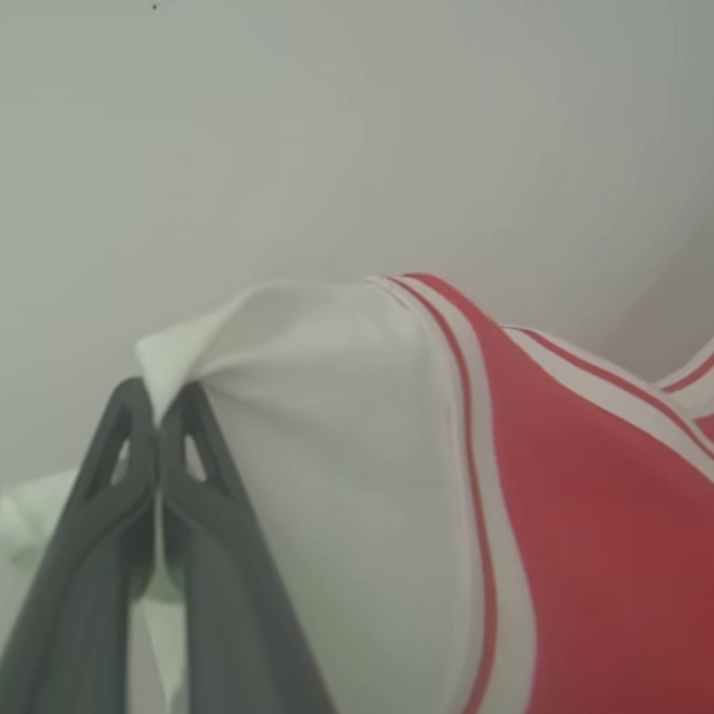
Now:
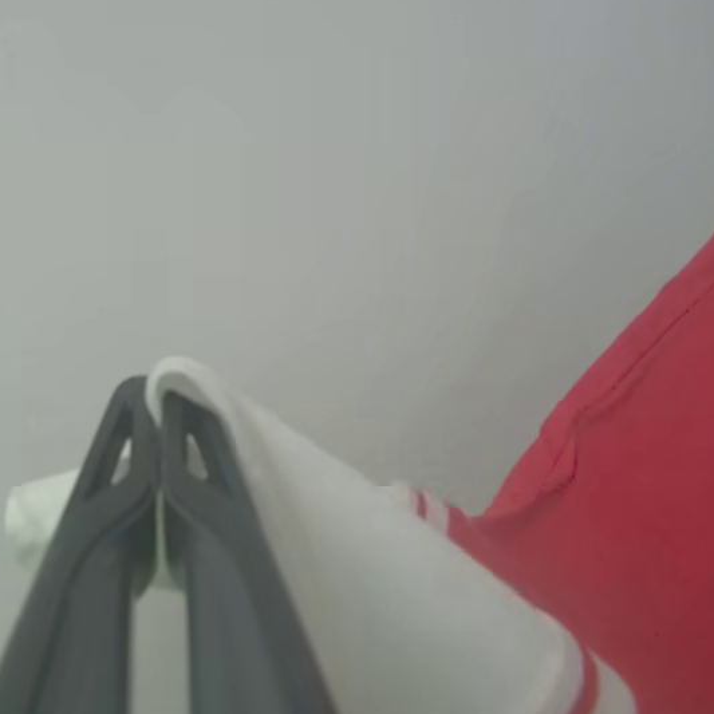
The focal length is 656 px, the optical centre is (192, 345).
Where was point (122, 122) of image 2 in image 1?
[364, 120]
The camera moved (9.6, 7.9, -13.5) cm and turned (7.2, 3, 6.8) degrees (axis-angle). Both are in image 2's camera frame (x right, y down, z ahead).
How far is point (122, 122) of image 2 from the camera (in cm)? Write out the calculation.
Match in image 1: (364, 120)
Lens distortion: small
Without the rotation = (364, 120) rotated by (-7.2, -3, -6.8) degrees = (301, 195)
Disparity in x = 301 - 122 = 179 px
Pixels from centre = 301 - 192 = 109 px
Depth = (focal length * move right - pixels from centre * move ahead) / disparity = (656 * 9.6 - 109 * (-13.5)) / 179 = (6297.6 - (-1471.5)) / 179 = 7769.1 / 179 = 43.4 cm
